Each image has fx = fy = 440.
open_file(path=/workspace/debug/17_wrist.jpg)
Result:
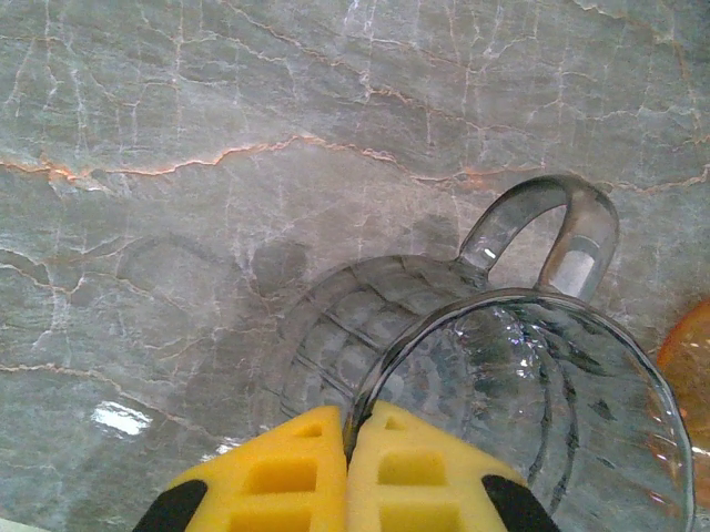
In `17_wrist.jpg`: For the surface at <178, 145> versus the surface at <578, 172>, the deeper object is the surface at <578, 172>.
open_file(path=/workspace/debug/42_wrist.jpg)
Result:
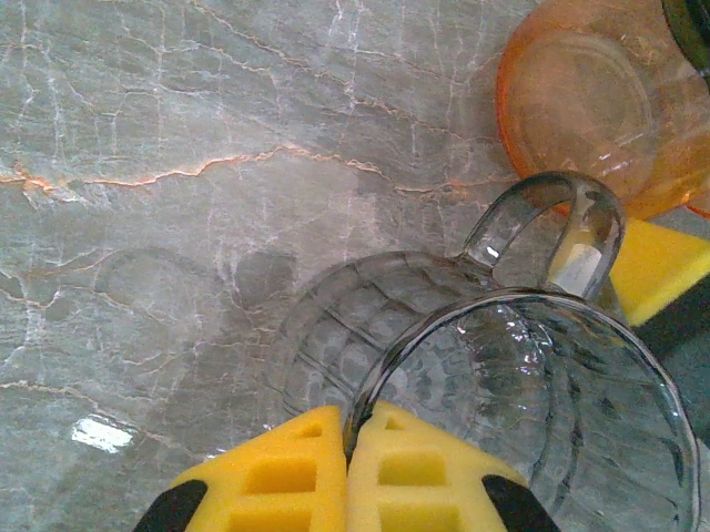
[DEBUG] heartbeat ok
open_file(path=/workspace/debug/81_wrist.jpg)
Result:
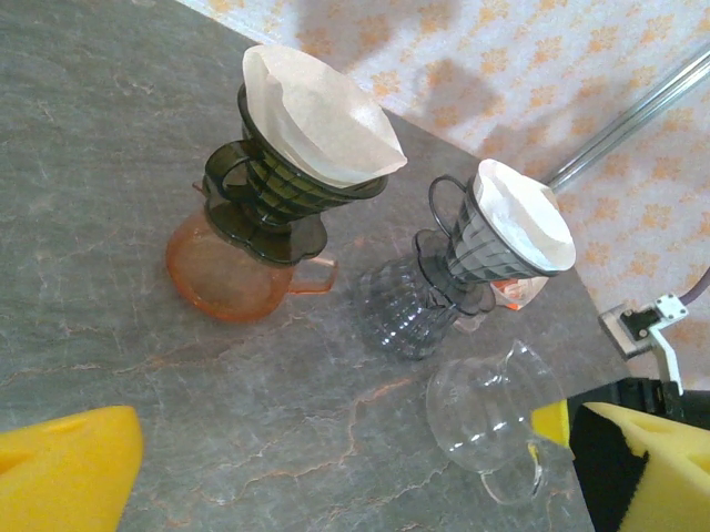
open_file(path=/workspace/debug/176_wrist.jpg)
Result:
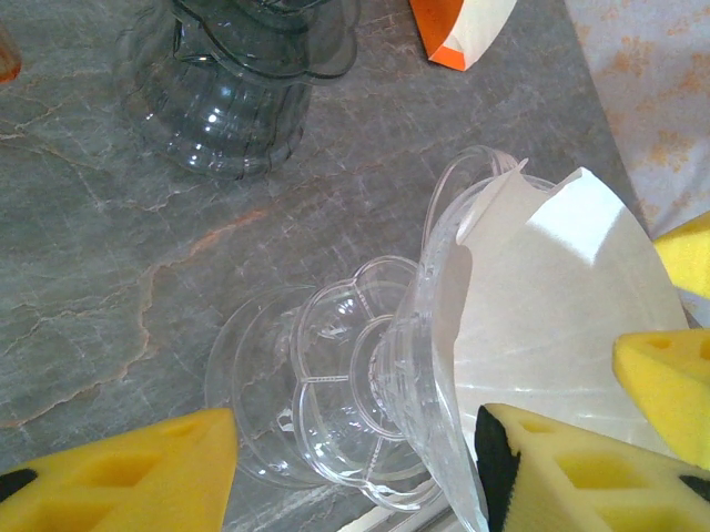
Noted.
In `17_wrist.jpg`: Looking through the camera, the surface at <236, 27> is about 17.1cm away.
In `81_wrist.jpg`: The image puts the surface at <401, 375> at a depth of 42.8cm.
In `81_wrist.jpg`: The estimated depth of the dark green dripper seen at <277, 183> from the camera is 25.4cm.
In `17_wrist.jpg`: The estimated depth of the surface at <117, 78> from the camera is 16.3cm.
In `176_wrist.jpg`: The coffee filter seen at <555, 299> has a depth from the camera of 14.8cm.
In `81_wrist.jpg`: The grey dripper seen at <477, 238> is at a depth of 32.6cm.
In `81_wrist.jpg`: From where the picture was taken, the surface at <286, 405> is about 34.0cm away.
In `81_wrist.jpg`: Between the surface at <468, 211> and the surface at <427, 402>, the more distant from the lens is the surface at <427, 402>.
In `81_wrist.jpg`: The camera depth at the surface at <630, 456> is 7.5cm.
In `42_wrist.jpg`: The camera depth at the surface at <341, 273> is 17.5cm.
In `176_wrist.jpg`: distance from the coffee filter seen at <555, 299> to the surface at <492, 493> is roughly 8.3cm
